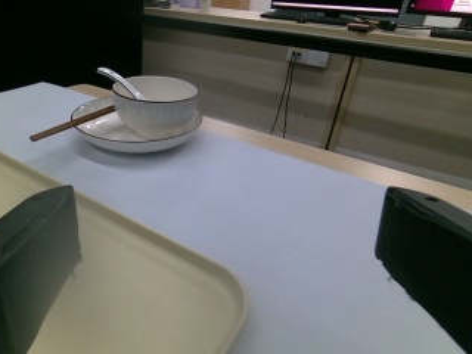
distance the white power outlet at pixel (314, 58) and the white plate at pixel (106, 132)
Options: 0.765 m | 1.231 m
1.231 m

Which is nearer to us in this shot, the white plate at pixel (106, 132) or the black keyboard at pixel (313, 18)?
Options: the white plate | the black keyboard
the white plate

